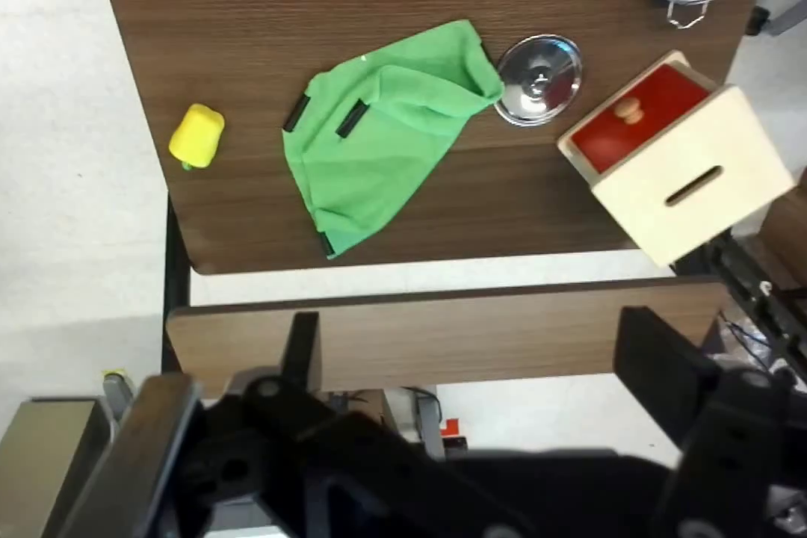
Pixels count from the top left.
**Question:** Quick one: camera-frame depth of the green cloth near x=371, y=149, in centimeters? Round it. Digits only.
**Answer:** 60

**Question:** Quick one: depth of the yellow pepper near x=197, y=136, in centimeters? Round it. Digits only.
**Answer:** 54

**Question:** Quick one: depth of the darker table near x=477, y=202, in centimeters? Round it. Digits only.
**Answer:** 65

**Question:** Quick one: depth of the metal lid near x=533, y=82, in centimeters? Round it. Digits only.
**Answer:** 55

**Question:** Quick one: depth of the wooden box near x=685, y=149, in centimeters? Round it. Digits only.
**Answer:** 49

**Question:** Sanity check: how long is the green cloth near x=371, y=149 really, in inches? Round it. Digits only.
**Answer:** 10

